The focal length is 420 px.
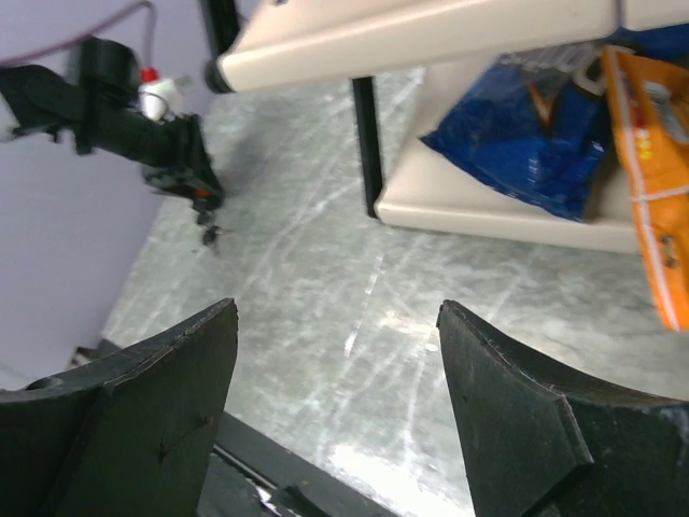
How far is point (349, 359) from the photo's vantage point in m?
0.41

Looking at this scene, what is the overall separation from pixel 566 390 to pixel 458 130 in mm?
346

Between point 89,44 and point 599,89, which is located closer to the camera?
point 599,89

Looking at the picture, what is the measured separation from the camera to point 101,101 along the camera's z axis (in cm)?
47.6

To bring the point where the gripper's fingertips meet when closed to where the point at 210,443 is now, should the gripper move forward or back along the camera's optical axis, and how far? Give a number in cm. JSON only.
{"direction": "back", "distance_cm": 2.6}

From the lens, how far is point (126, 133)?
49.8 centimetres

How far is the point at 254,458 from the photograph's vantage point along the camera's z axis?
1.411ft

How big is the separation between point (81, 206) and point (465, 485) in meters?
0.71

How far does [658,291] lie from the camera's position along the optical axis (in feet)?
0.78

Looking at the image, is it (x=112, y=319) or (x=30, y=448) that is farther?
(x=112, y=319)

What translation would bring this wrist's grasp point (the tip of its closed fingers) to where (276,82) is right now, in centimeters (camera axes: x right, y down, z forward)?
(-4.2, -12.6, 11.1)

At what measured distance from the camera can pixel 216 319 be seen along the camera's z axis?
0.414ft

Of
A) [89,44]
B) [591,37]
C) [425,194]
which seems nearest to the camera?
[591,37]

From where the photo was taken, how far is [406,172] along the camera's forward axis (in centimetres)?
42.7

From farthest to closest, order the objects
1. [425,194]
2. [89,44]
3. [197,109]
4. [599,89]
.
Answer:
[197,109] > [89,44] > [425,194] > [599,89]

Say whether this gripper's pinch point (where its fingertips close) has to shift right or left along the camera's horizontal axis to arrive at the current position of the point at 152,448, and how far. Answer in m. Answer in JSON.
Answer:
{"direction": "left", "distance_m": 0.036}

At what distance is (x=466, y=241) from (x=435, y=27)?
0.771 feet

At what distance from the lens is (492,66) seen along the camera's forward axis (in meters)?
0.39

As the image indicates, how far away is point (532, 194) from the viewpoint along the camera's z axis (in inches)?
12.13

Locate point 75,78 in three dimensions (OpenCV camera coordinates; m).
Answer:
(-0.305, -0.196, 0.462)

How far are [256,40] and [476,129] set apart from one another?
196mm

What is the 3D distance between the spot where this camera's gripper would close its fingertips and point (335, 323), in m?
0.29

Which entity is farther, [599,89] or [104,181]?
[104,181]

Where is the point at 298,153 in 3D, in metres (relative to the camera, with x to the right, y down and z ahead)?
(-0.075, -0.143, 0.590)

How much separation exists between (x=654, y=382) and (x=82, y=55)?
0.61 m

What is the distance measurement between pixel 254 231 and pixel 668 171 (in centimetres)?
46.1

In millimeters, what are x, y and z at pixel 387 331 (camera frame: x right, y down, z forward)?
(33, 71, 399)
